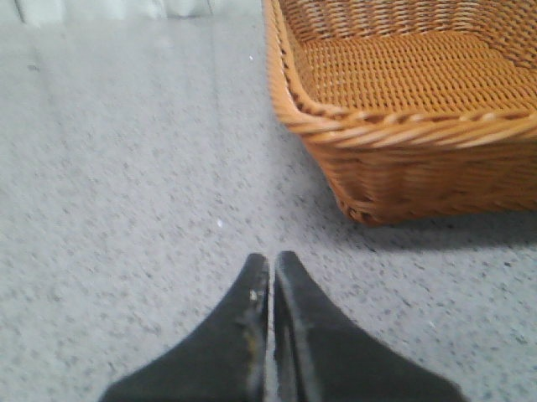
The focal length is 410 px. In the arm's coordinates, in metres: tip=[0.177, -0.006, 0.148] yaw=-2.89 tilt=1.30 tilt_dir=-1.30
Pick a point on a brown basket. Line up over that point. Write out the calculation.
Brown basket: at (409, 96)
Spot straight below the gripper: (269, 385)
Gap right in the image ≈ 0.103 m
Gap up in the image ≈ 0.210 m
Image right, in the arm's axes = (cos(yaw), sin(yaw)) = (cos(-2.89), sin(-2.89)) = (-0.969, -0.249)
Image up, in the arm's axes = (-sin(yaw), cos(yaw)) = (0.249, -0.969)
Move = gap right × image right + gap up × image up = 0.103 × (-0.969, -0.249) + 0.210 × (0.249, -0.969) = (-0.048, -0.229) m
New position = tip + move = (0.177, -0.006) + (-0.048, -0.229) = (0.129, -0.235) m
Distance to move = √((-0.048)² + (-0.229)²) = 0.234 m
Lined up already (within 0.02 m)? 0.234 ≥ 0.02, so no
